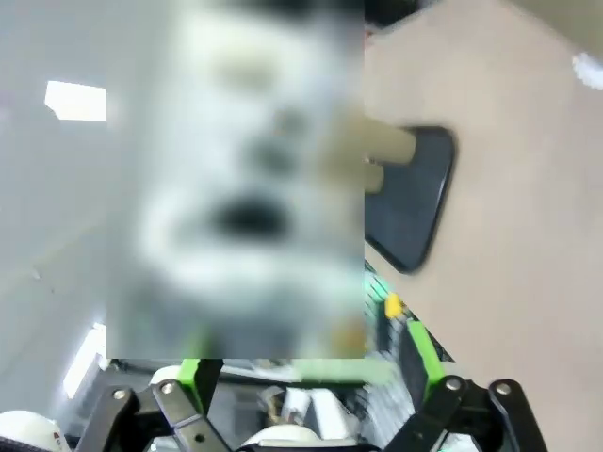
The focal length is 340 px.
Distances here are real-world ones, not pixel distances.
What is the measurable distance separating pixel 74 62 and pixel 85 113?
19.66 inches

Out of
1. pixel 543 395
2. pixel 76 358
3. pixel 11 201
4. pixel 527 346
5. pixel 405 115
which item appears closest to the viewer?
pixel 543 395

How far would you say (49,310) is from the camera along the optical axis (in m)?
2.132

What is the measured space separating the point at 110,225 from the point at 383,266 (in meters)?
3.321

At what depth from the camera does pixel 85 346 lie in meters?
2.694

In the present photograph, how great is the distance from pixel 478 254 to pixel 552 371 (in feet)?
0.629

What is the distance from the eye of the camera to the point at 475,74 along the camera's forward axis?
0.452m

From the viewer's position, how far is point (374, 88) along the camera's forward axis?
87.6 centimetres

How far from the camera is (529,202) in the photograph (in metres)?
0.336

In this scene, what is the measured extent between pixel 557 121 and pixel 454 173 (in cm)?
20.4

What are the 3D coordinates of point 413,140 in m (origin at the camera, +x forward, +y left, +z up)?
(0.617, -0.203, 0.181)

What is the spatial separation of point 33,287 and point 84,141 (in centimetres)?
125.0

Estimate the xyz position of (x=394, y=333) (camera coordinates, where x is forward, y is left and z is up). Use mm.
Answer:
(870, -233, -263)

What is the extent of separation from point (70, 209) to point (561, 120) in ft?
9.938

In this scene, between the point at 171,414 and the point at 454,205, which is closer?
the point at 171,414

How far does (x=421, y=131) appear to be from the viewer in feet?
1.948

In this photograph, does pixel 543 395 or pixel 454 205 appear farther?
pixel 454 205

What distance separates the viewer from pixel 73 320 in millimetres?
2604

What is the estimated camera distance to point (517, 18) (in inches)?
13.61

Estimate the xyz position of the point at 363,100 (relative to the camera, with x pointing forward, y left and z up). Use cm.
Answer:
(95.5, -16.7, 40.2)

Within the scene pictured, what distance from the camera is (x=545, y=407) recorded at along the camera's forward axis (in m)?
0.255

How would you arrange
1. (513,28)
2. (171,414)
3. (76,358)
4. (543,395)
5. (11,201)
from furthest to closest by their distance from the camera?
(76,358), (11,201), (513,28), (543,395), (171,414)

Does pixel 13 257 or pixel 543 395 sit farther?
pixel 13 257
